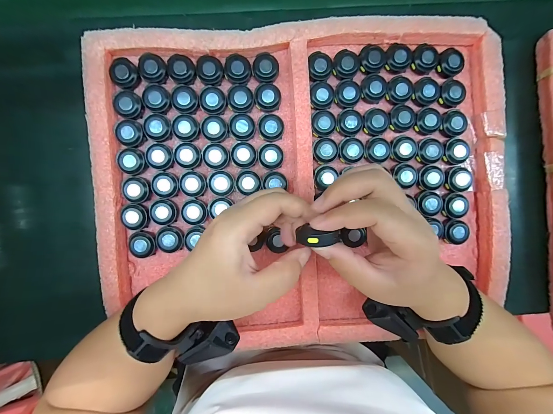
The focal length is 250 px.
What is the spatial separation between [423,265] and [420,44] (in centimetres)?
26.5

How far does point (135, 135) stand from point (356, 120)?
24.4cm

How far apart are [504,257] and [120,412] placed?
17.07 inches

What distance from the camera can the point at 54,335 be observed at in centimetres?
38.0

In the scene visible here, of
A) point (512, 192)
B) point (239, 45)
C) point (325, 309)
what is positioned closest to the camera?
point (239, 45)

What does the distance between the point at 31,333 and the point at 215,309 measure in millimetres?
380

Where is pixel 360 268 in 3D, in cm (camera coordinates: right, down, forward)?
(5.9, 4.3, 17.2)

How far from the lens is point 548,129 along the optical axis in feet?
1.00

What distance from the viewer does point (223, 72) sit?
271 millimetres

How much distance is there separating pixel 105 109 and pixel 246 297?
251 mm

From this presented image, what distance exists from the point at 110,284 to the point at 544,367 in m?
0.45

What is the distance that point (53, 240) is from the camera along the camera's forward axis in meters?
0.39

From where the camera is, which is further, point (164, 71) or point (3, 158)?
point (3, 158)

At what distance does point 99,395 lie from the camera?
21.2cm

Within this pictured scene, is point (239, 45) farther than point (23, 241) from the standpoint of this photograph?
No

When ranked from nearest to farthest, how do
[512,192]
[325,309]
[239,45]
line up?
1. [239,45]
2. [325,309]
3. [512,192]

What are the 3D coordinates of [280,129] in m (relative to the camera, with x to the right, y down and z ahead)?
(0.004, -0.086, 0.275)

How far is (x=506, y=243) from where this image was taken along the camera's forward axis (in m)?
0.28

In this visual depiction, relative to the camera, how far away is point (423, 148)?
282 millimetres

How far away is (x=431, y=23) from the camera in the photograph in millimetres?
269

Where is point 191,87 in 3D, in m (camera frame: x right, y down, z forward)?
(-0.095, -0.134, 0.275)

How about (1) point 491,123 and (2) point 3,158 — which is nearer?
(1) point 491,123

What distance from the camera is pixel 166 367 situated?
262 mm
